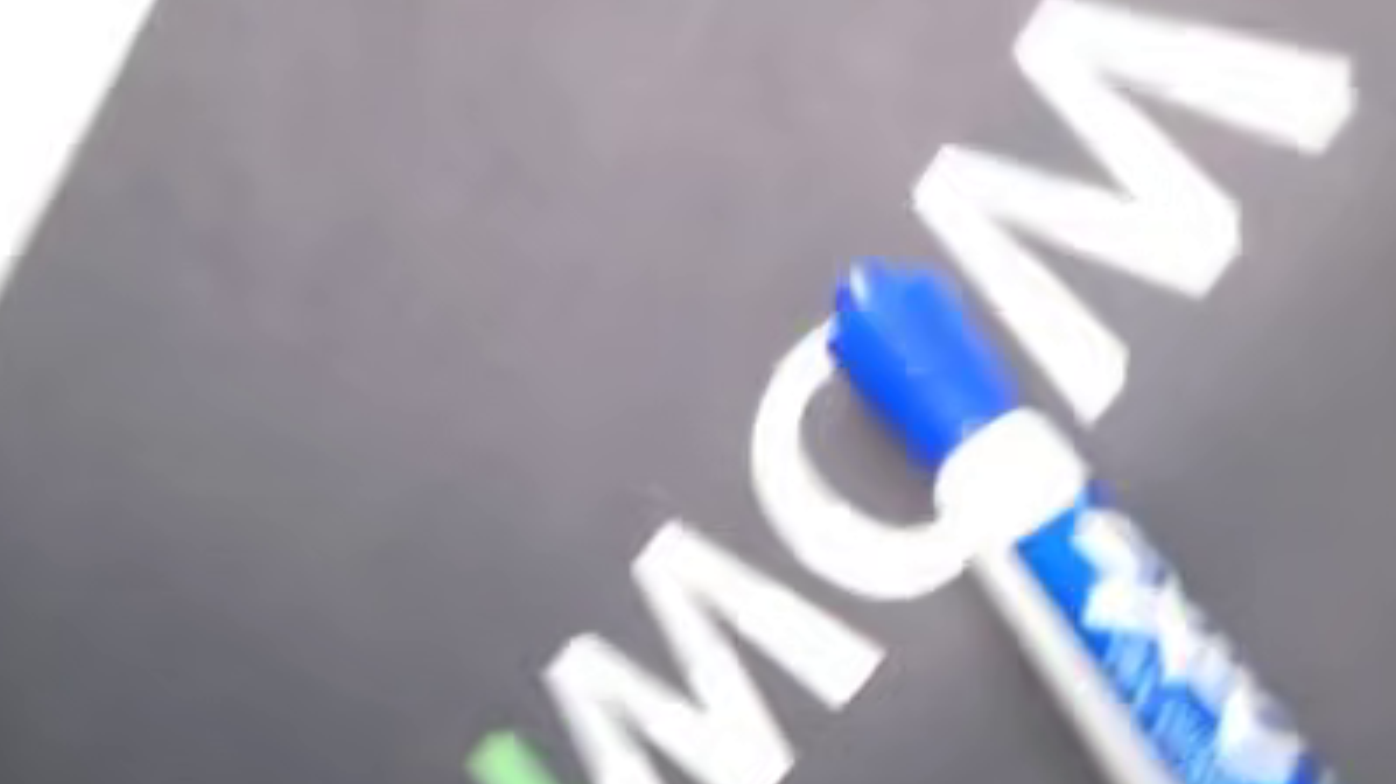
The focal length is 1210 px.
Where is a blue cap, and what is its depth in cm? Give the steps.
Pixel: (911, 348)
Opposite edges: (851, 267), (973, 430)
Apparent size = √((973 - 851)² + (430 - 267)²) = 204 px
True size ≈ 2.9 cm
Depth = focal length × true size / apparent size = 1210 × 2.9 / 204 = 17.2 cm
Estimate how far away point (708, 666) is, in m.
0.188
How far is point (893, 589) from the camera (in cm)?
17.5
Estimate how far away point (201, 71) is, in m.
0.270
